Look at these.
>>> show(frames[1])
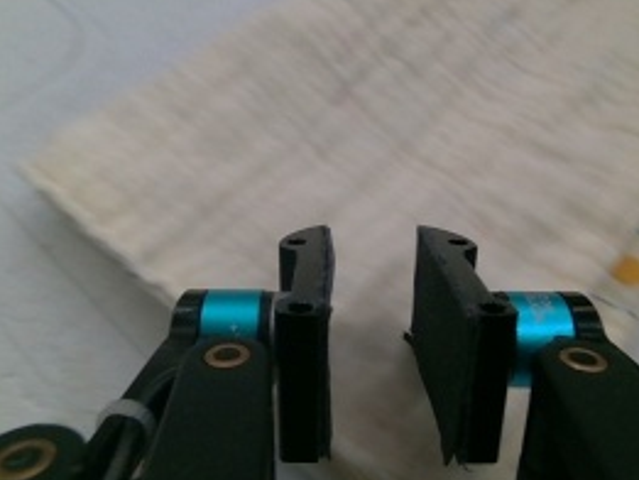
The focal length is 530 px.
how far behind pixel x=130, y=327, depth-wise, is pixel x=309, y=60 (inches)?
Depth difference is 2.3 inches.
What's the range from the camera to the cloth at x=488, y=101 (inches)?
The depth is 7.2 inches.
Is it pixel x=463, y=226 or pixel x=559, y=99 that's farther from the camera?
I'd go with pixel x=559, y=99.
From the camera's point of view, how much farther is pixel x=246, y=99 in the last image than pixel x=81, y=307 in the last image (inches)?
About 1.7 inches.
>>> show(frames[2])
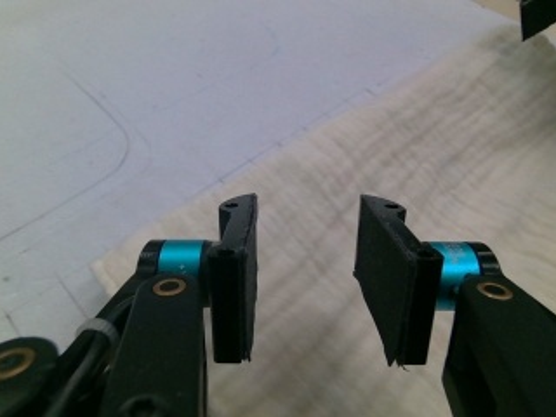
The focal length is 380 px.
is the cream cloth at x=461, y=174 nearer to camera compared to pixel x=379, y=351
No.
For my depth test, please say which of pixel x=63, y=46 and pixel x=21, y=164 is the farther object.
Pixel x=63, y=46, by depth.
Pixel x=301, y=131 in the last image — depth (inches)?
8.2 inches or so.
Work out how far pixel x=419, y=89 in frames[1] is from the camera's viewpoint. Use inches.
I'd say 7.3 inches.
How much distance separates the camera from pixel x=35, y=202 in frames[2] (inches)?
It's 6.3 inches away.
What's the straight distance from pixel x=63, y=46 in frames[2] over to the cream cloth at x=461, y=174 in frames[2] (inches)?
Around 9.7 inches.
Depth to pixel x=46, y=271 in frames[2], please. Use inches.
Maybe 5.5 inches.
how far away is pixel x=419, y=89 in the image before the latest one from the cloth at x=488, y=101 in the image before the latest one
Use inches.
0.9 inches or so.
